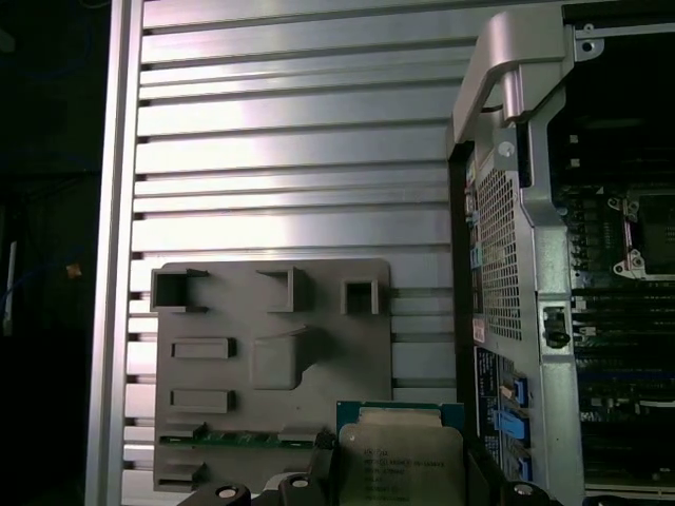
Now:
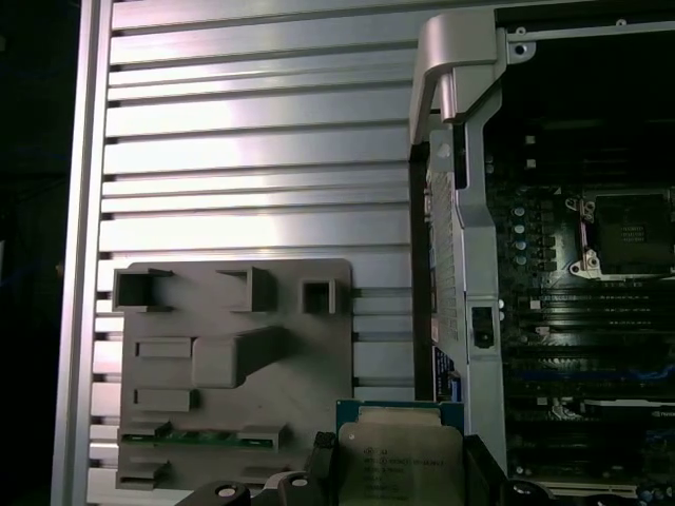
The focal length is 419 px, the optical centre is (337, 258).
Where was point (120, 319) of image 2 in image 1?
[154, 320]
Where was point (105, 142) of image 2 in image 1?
[137, 141]
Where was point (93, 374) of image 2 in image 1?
[126, 375]
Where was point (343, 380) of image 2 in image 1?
[383, 381]
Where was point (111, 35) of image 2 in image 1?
[142, 34]
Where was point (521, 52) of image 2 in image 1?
[589, 49]
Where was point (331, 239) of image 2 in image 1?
[365, 239]
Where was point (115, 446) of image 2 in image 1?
[150, 448]
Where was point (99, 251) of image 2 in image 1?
[132, 251]
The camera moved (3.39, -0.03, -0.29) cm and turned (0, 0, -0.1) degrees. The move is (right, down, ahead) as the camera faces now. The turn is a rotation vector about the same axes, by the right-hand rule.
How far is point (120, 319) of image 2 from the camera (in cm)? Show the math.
Same point in image 1: (154, 320)
Lens distortion: small
With the camera's turn undone = (154, 320) rotated by (0, 0, 0.1) degrees = (154, 320)
Parallax in x = 154 - 120 = 34 px
Pixels from centre = 154 - 337 = -183 px
Depth = (focal length * move right - pixels from centre * move ahead) / parallax = (419 * 3.39 - (-183) * (-0.29)) / 34 = (1420.41 - 53.07) / 34 = 1367.34 / 34 = 40.2 cm
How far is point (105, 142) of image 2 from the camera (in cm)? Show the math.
Same point in image 1: (137, 141)
Lens distortion: small
With the camera's turn undone = (137, 141) rotated by (0, 0, 0.1) degrees = (137, 141)
Parallax in x = 137 - 105 = 32 px
Pixels from centre = 137 - 337 = -200 px
Depth = (focal length * move right - pixels from centre * move ahead) / parallax = (419 * 3.39 - (-200) * (-0.29)) / 32 = (1420.41 - 58) / 32 = 1362.41 / 32 = 42.6 cm
